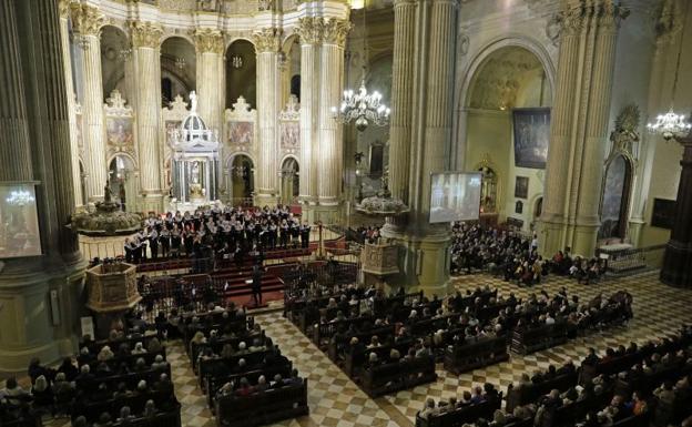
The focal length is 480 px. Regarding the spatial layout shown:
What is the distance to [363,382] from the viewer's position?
10.2m

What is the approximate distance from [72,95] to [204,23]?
27.7 feet

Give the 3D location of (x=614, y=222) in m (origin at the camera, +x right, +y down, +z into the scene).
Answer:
(12.19, 0.40, 21.62)

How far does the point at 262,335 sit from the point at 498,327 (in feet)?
18.6

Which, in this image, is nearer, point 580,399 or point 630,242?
point 580,399

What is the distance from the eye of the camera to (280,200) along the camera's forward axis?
2827 centimetres

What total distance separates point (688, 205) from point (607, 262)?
11.4 feet

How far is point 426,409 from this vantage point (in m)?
8.22

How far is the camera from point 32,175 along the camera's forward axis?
10688mm

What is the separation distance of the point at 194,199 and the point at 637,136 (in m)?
21.3

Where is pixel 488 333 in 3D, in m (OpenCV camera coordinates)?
(3.49, 2.93, 11.68)

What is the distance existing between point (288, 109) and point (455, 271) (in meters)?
13.9

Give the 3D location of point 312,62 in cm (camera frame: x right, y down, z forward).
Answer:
(-180, -803, 2539)

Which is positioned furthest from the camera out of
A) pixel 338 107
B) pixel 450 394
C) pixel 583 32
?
pixel 338 107

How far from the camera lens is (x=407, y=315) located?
521 inches

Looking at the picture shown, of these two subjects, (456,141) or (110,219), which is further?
(456,141)

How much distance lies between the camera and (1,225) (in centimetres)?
1007

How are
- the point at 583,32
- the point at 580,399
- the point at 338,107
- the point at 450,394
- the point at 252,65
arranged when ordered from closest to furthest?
the point at 580,399
the point at 450,394
the point at 583,32
the point at 338,107
the point at 252,65

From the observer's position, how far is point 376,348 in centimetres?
1058

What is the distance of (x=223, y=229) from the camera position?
1884 centimetres

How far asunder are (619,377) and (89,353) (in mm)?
10641

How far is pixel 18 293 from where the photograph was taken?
34.0 feet

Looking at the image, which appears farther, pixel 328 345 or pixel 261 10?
pixel 261 10
